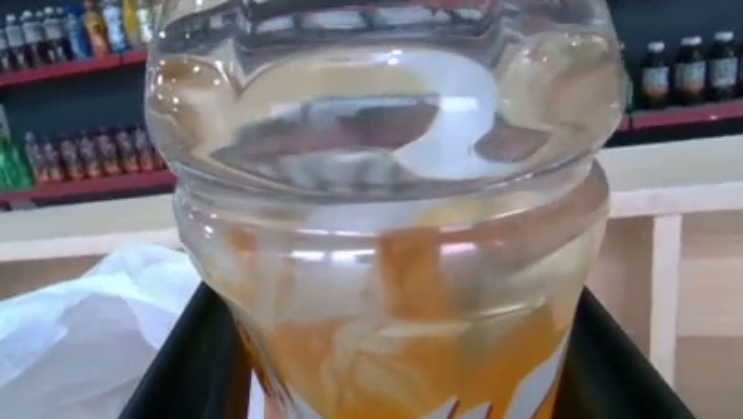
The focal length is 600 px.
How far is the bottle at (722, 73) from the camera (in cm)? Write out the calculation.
Physical size ≈ 18.2 cm
Edge pixels: (722, 31), (722, 101)
Apparent size = 101 − 31 = 70 px
Distance from the camera = focal length × physical size ÷ apparent size = 600 × 18.2 ÷ 70 = 156.0 cm
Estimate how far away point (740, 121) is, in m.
1.648
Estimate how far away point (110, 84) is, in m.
2.125
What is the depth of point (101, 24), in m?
1.937
